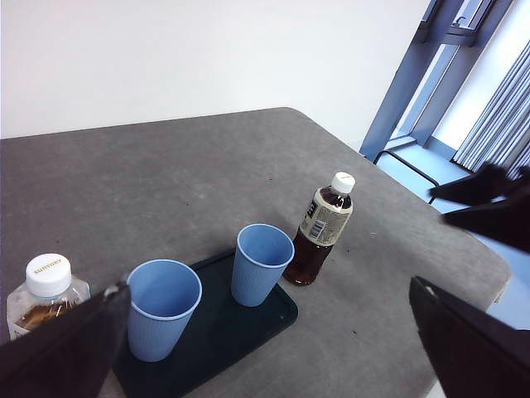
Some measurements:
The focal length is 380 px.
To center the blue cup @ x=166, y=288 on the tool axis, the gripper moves 131 millimeters to the left and 196 millimeters down.
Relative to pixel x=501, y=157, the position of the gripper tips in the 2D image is lower.
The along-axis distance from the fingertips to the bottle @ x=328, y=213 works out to 401 millimeters.
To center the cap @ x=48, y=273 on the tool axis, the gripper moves 168 millimeters to the left and 80 millimeters down.
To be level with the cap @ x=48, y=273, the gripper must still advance 142 millimeters.
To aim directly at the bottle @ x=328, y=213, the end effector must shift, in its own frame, down.
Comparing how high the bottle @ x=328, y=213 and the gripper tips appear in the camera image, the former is higher.
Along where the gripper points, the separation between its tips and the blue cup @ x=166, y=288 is 295 millimeters.
